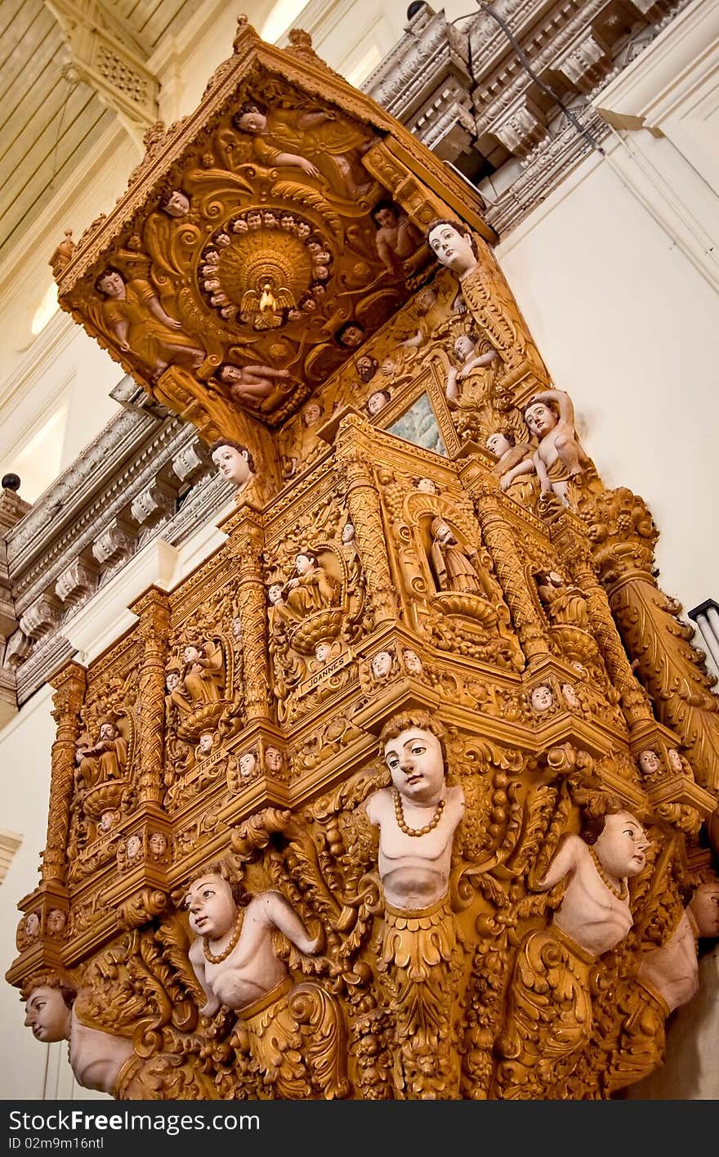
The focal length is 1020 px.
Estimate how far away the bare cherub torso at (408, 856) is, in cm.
297.9
